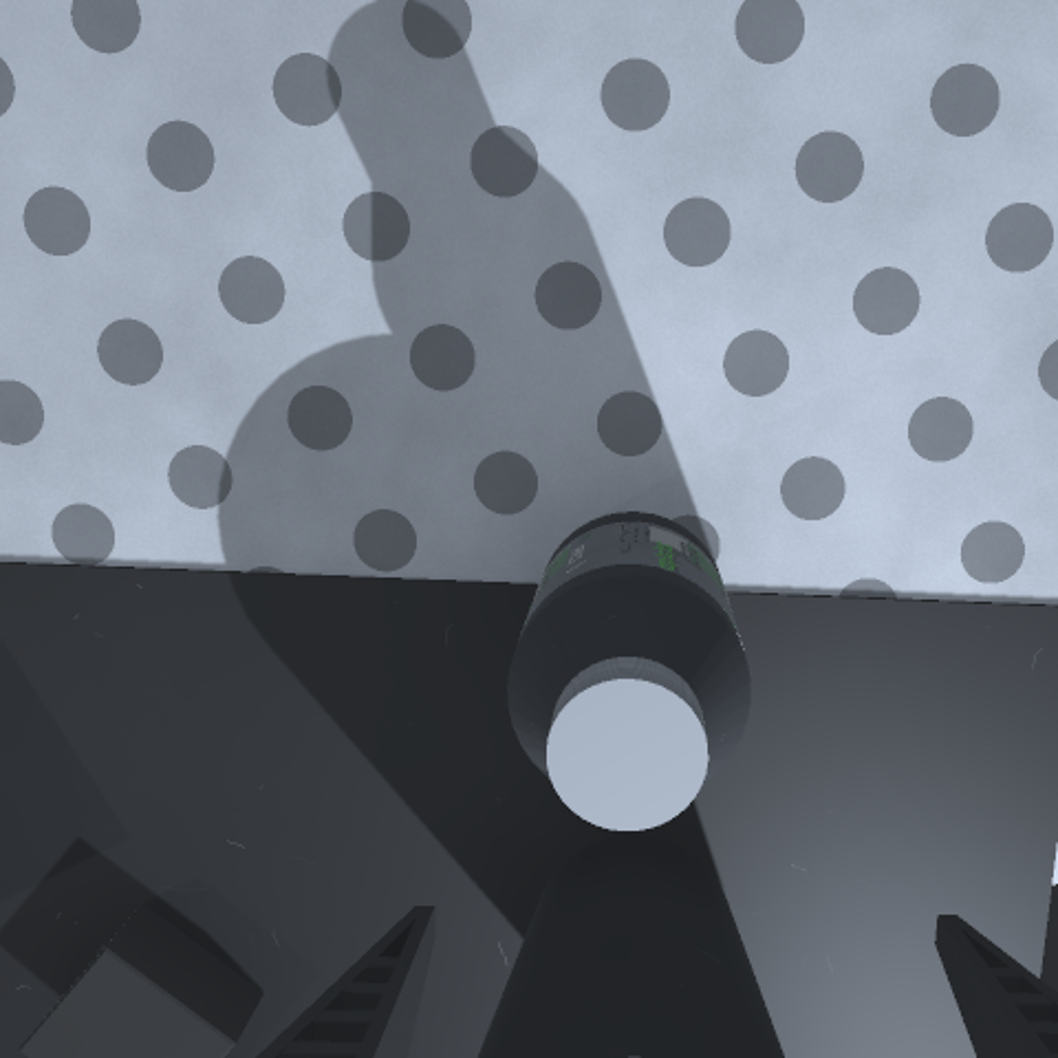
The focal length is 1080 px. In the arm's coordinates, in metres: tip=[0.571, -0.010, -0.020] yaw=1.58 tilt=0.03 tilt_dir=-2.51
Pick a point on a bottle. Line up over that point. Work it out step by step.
Bottle: pixel (629, 671)
Going straight down, the gripper lands at: (672, 742)
Error right in the image ≈ -0.008 m
Error up in the image ≈ 0.012 m
Image right, in the arm's axes = (cos(yaw), sin(yaw)) = (cos(1.58), sin(1.58)) = (-0.009, 1.000)
Image up, in the arm's axes = (-sin(yaw), cos(yaw)) = (-1.000, -0.009)
Move = error right · image right + error up · image up = -0.008 · (-0.009, 1.000) + 0.012 · (-1.000, -0.009) = (-0.012, -0.008) m
Target = tip + move = (0.571, -0.010) + (-0.012, -0.008) = (0.559, -0.018) m
Distance to move = √((-0.012)² + (-0.008)²) = 0.014 m
Lined up before moving (within 0.02 m)? 0.014 < 0.02, so yes
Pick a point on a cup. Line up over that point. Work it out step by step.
Cup: pixel (631, 964)
Going straight down, the gripper lands at: (672, 742)
Error right in the image ≈ -0.007 m
Error up in the image ≈ -0.066 m
Image right, in the arm's axes = (cos(yaw), sin(yaw)) = (cos(1.58), sin(1.58)) = (-0.009, 1.000)
Image up, in the arm's axes = (-sin(yaw), cos(yaw)) = (-1.000, -0.009)
Move = error right · image right + error up · image up = -0.007 · (-0.009, 1.000) + (-0.066) · (-1.000, -0.009) = (0.066, -0.006) m
Target = tip + move = (0.571, -0.010) + (0.066, -0.006) = (0.637, -0.016) m
Distance to move = √(0.066² + (-0.006)²) = 0.066 m
Lined up before moving (within 0.02 m)? 0.066 ≥ 0.02, so no
